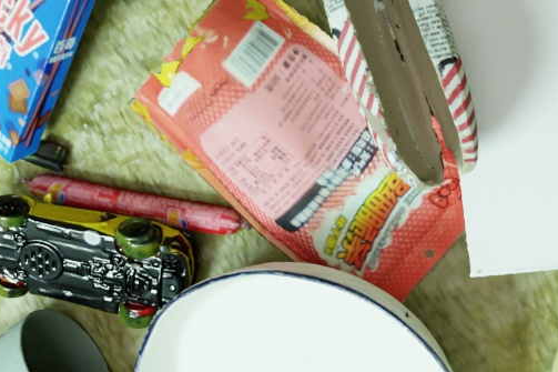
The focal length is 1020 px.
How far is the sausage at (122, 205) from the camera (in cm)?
65.2
